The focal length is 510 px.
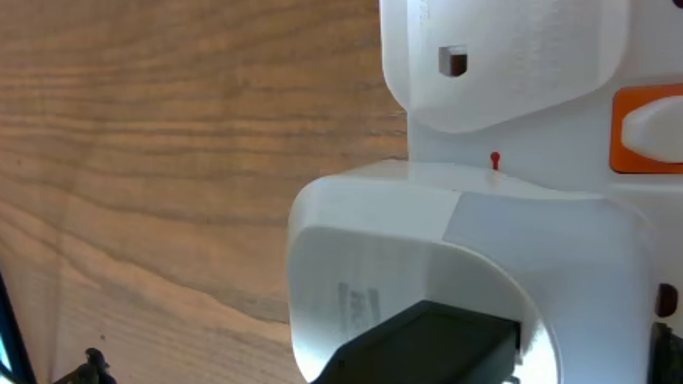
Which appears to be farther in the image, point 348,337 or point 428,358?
point 348,337

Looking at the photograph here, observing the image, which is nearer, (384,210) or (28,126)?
(384,210)

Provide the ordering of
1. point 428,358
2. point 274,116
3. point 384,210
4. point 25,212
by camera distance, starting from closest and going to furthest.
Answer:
point 428,358, point 384,210, point 274,116, point 25,212

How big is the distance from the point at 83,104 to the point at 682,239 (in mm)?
245

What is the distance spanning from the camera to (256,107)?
17.9cm

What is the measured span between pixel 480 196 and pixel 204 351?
181mm

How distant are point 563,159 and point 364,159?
0.227ft

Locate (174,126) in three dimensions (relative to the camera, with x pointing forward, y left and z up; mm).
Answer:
(207, 67, 26)

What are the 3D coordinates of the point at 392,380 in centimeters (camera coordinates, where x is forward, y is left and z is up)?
(5.8, -0.6, -2.2)

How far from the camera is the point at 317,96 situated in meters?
0.163

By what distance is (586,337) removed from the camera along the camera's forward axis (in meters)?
0.071

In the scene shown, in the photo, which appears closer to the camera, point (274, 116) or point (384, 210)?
point (384, 210)

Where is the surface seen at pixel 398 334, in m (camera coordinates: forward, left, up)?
(0.069, -0.008, -0.020)

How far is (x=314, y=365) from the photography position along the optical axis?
0.104 metres

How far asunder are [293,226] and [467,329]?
0.139ft

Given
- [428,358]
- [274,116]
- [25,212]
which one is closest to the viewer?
[428,358]

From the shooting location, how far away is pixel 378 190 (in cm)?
9.0

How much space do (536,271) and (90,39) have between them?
22.6cm

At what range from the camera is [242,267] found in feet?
0.654

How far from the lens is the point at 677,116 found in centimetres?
8.7

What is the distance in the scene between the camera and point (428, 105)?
109mm

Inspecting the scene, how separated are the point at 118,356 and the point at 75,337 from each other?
45 millimetres

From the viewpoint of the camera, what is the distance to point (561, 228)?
0.075 meters
